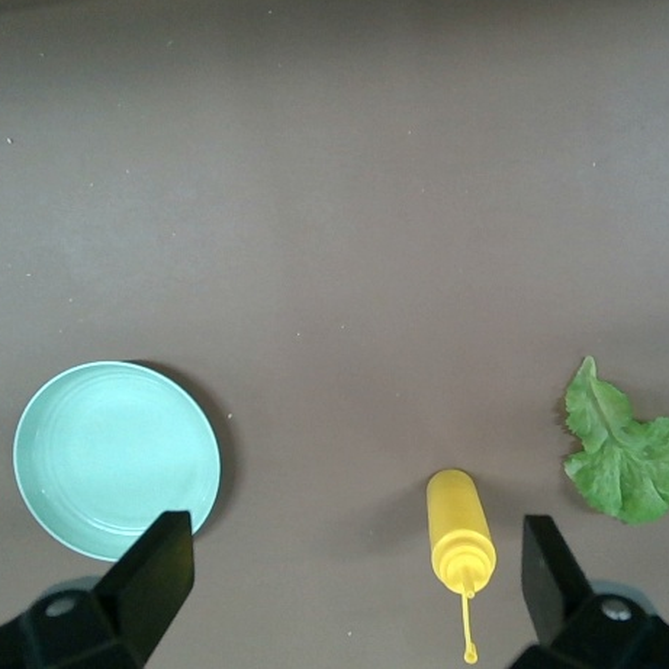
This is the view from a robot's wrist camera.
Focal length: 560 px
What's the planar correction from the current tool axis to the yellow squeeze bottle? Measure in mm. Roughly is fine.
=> right 57mm, down 127mm
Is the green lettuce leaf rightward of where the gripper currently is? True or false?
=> true
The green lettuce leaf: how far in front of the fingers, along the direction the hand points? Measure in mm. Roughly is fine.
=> 357mm
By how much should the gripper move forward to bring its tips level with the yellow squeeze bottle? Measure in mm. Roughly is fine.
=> 240mm
